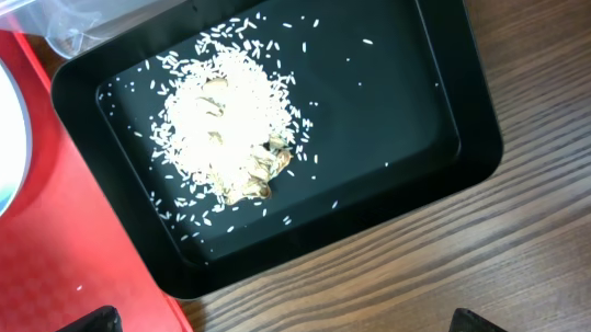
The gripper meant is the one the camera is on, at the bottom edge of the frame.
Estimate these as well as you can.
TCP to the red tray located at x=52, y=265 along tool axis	17.6 cm
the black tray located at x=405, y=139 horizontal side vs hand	Right
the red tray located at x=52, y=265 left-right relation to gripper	Left
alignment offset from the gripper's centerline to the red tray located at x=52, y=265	Left 20.0 cm, then down 11.0 cm
